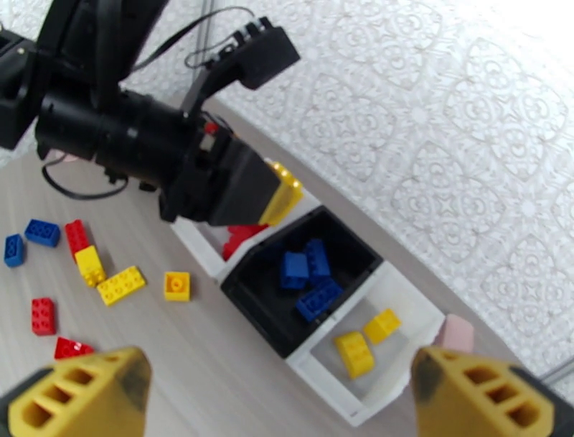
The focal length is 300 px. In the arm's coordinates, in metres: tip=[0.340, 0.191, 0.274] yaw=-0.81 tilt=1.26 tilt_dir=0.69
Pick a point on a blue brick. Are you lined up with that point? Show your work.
Blue brick: pixel (42, 233)
Where the gripper would land if lowered vertically: (234, 426)
Gap right in the image: about -0.330 m
Gap up in the image: about 0.198 m
Image right, in the arm's axes = (cos(yaw), sin(yaw)) = (cos(-0.81), sin(-0.81)) = (0.689, -0.724)
Image up, in the arm's axes = (-sin(yaw), cos(yaw)) = (0.724, 0.689)
Move = gap right * image right + gap up * image up = -0.330 * (0.689, -0.724) + 0.198 * (0.724, 0.689) = (-0.084, 0.375) m
Goal = tip + move = (0.340, 0.191) + (-0.084, 0.375) = (0.256, 0.566) m
Length of the move = sqrt((-0.084)^2 + 0.375^2) = 0.384 m
Lined up (within 0.02 m)? 0.384 >= 0.02, so no
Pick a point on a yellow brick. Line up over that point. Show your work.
Yellow brick: pixel (354, 349)
Where the gripper would land if lowered vertically: (234, 426)
Gap right in the image: about 0.144 m
Gap up in the image: about 0.103 m
Image right, in the arm's axes = (cos(yaw), sin(yaw)) = (cos(-0.81), sin(-0.81)) = (0.689, -0.724)
Image up, in the arm's axes = (-sin(yaw), cos(yaw)) = (0.724, 0.689)
Move = gap right * image right + gap up * image up = 0.144 * (0.689, -0.724) + 0.103 * (0.724, 0.689) = (0.174, -0.033) m
Goal = tip + move = (0.340, 0.191) + (0.174, -0.033) = (0.514, 0.158) m
Length of the move = sqrt(0.174^2 + (-0.033)^2) = 0.177 m
Lined up already (within 0.02 m)? 0.177 >= 0.02, so no
